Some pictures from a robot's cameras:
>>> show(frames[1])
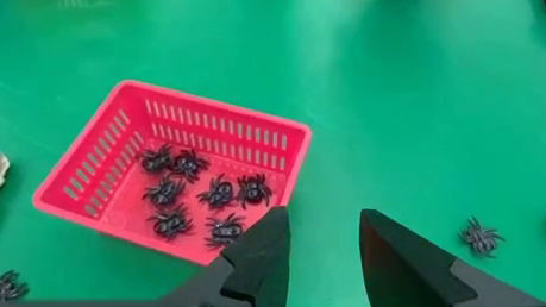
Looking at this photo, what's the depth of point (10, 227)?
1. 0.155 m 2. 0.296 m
2
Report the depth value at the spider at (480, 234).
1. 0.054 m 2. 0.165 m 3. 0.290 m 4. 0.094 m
3
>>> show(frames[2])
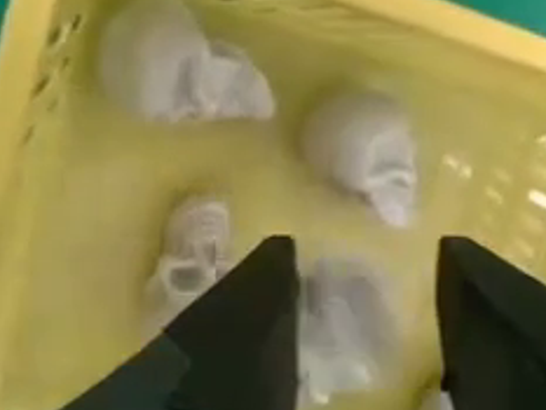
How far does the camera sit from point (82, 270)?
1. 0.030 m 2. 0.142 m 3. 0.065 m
2
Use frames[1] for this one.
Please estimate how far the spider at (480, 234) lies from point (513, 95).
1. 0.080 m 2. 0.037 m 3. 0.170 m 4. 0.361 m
3
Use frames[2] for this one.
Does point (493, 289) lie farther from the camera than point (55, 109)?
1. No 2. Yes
1
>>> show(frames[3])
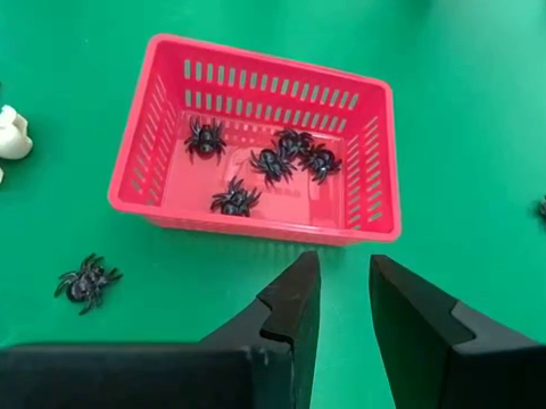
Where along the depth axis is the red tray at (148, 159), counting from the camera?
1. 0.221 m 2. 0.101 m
1
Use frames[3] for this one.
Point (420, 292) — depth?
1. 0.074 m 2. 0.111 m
1
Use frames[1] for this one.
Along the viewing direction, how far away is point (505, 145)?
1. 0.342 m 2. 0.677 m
1
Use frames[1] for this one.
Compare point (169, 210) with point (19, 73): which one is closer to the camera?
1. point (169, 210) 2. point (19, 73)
1
